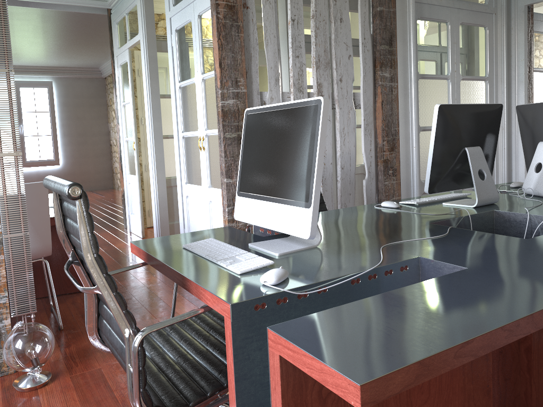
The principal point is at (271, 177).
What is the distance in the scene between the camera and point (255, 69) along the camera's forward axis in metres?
2.91

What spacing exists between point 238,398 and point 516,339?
612mm

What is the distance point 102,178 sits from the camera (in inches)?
466

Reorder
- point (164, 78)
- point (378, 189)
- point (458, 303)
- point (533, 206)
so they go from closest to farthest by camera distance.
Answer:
point (458, 303) → point (533, 206) → point (378, 189) → point (164, 78)

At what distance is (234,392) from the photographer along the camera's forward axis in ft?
3.58

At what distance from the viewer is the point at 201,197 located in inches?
152

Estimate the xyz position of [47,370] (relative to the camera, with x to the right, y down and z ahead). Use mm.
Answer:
(-1120, 968, 2347)

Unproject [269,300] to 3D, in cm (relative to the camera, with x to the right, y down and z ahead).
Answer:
(-1, 29, 112)

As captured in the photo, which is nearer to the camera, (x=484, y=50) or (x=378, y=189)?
(x=378, y=189)

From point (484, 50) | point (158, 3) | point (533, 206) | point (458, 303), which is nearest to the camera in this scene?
point (458, 303)

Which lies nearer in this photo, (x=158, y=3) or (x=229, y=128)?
(x=229, y=128)

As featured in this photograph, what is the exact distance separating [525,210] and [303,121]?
1.23 meters

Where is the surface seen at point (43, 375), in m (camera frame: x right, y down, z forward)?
(-1.09, 0.95, 2.23)

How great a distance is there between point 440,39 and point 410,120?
0.78 meters

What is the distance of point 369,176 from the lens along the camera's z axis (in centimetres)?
345

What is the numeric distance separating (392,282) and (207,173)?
2.54 metres

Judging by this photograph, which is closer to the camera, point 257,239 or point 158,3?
point 257,239

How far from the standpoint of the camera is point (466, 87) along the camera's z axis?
13.1ft

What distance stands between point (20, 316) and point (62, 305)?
0.27 meters

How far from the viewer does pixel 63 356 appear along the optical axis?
2493mm

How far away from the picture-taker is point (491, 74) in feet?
13.6

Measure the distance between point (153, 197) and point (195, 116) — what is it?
4.73 ft

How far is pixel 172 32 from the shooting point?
4077 mm
